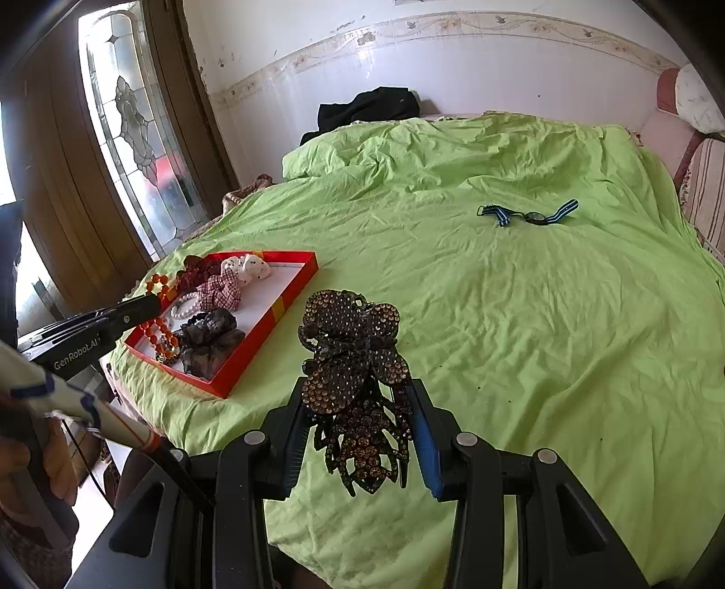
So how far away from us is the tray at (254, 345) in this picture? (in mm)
About 319mm.

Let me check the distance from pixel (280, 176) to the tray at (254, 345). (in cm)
Estimated: 115.3cm.

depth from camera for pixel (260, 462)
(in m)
0.069m.

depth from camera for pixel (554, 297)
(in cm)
29.4cm.

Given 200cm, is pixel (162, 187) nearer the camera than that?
yes

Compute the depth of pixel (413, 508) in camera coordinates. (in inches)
The camera is 6.6in from pixel (413, 508).

